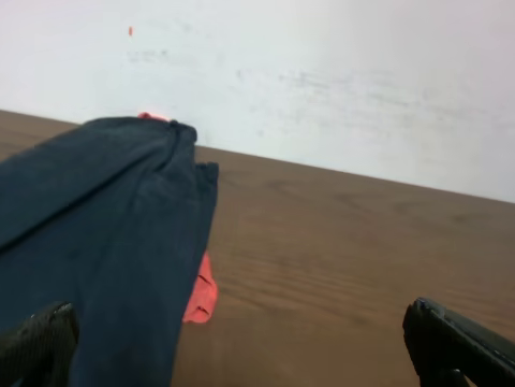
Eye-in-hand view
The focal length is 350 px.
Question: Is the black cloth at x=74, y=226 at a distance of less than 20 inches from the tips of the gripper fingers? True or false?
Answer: True.

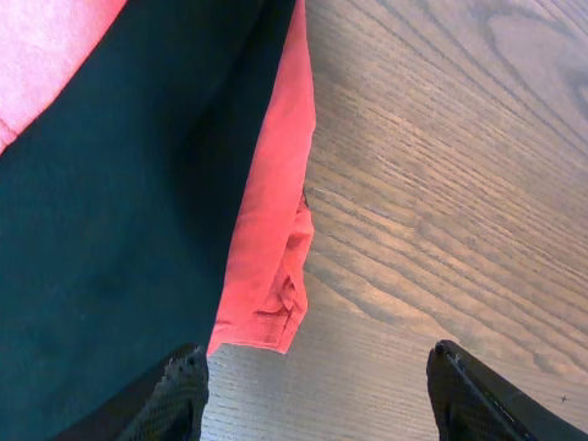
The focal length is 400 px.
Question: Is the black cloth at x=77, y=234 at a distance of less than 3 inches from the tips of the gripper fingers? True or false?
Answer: False.

